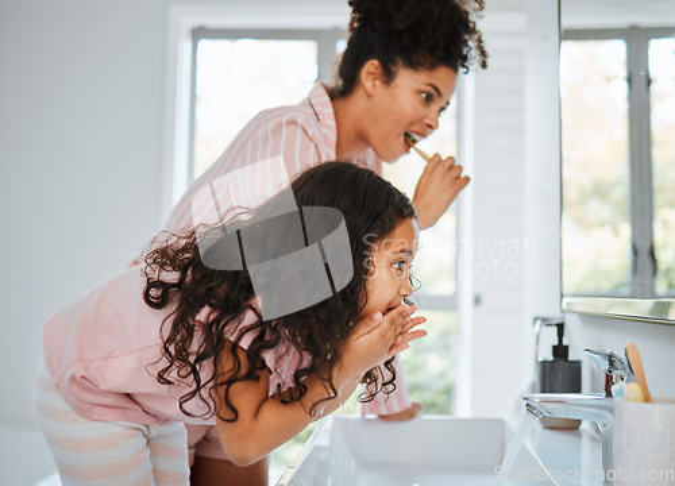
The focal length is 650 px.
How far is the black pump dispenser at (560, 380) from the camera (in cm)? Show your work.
Opposite edges: (556, 317), (560, 430)
Physical size across the line of sight ≈ 17.6 cm
Size in pixels = sqrt((560 - 556)^2 + (430 - 317)^2) = 113 px
Distance from the camera = focal length * physical size / size in pixels = 650 * 17.6 / 113 = 101.2 cm
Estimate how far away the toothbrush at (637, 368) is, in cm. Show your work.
Opposite edges: (629, 343), (647, 402)
Physical size across the line of sight ≈ 5.8 cm
Size in pixels = sqrt((647 - 629)^2 + (402 - 343)^2) = 62 px
Distance from the camera = focal length * physical size / size in pixels = 650 * 5.8 / 62 = 60.8 cm
